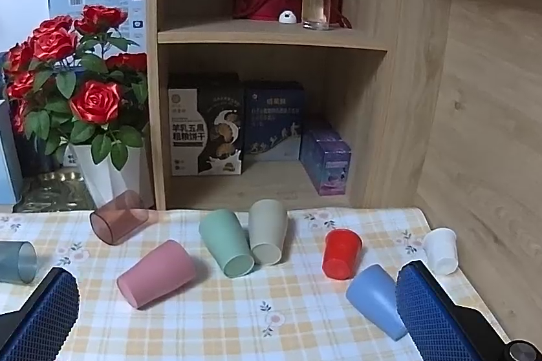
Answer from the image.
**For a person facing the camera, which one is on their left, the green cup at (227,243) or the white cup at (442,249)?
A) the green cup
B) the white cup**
B

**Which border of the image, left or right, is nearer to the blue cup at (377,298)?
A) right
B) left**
A

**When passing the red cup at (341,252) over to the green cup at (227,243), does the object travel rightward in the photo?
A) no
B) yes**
A

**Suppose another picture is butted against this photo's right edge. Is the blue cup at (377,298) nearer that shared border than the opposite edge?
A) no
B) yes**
B

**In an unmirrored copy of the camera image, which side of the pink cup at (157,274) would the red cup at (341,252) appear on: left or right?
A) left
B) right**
B

